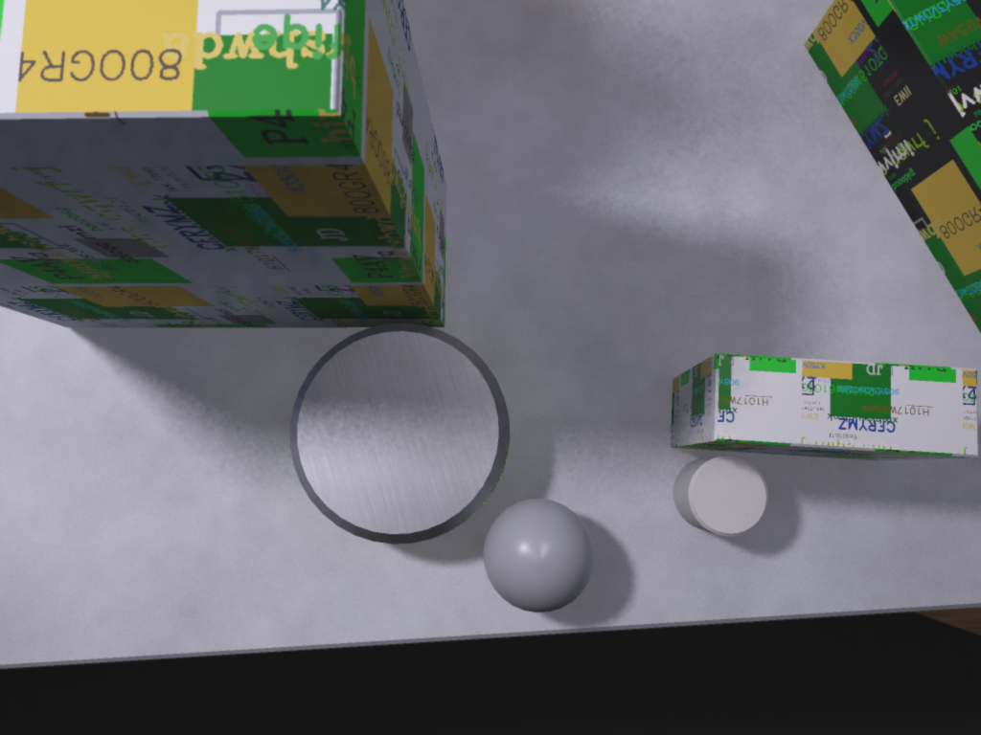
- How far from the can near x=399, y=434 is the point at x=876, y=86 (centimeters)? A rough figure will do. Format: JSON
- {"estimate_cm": 24}
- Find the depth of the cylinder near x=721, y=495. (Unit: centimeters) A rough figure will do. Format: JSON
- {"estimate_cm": 29}
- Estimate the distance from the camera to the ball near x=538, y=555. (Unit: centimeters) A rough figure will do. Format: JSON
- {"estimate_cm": 27}
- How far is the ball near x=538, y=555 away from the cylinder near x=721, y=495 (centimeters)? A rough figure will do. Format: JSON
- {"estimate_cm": 7}
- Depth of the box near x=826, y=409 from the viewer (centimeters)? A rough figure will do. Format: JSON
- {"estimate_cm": 25}
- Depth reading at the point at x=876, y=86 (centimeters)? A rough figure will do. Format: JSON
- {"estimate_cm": 31}
